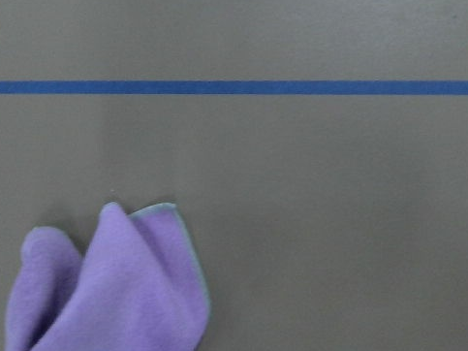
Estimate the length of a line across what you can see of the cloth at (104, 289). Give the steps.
Real span ≈ 12.4 cm
Endpoints: (13, 289), (205, 289)
Span in pixels = 205 - 13 = 192 px
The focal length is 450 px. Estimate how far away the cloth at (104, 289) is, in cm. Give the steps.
Distance from the camera = focal length * real span / span in pixels = 450 * 12.4 / 192 = 29.1 cm
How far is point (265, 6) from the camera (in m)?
0.331
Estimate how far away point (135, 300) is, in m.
0.275
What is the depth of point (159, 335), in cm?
28.0
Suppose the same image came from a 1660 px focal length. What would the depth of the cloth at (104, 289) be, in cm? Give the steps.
Distance from the camera = focal length * real span / span in pixels = 1660 * 12.4 / 192 = 107.2 cm
